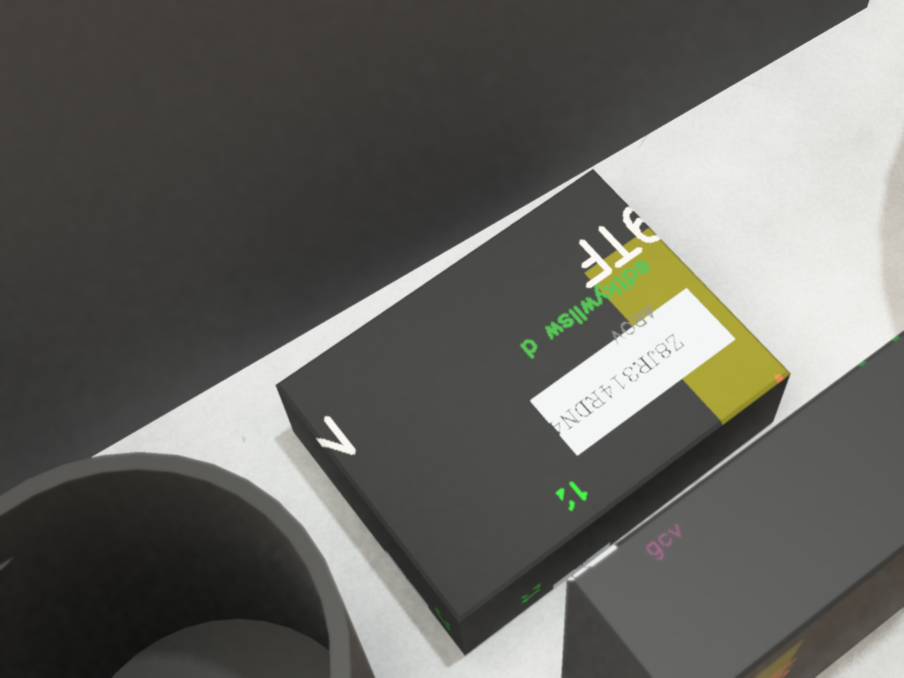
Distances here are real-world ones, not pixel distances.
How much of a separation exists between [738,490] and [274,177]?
0.373 feet

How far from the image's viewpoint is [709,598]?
0.226 metres

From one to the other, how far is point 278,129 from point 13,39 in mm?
65

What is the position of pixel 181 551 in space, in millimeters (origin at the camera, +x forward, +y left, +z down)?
(271, 50, 39)

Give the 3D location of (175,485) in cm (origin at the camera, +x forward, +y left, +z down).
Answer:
(24.0, 4.5, 2.4)

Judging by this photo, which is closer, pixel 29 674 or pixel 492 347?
pixel 29 674

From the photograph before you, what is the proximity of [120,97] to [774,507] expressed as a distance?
0.418ft

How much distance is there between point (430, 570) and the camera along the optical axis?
0.955ft

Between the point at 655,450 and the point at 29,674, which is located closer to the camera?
the point at 29,674

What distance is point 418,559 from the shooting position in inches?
11.51

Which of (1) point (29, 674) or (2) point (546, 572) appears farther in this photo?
(2) point (546, 572)

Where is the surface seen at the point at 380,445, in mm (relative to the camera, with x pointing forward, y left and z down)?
(304, 15, 22)

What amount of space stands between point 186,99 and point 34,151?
28 mm

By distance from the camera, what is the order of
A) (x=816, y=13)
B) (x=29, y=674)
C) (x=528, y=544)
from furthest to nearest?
(x=816, y=13)
(x=528, y=544)
(x=29, y=674)

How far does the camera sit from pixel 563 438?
30.2 cm

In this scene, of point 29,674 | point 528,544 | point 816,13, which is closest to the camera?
point 29,674

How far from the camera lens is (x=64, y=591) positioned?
0.266 meters

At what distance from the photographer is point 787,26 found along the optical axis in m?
0.364

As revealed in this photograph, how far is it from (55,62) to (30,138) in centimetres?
1.6

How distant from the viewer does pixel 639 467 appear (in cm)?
29.8

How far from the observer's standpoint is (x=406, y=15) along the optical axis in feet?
0.896

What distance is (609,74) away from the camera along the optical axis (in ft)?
1.093

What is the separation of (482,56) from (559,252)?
0.159 ft
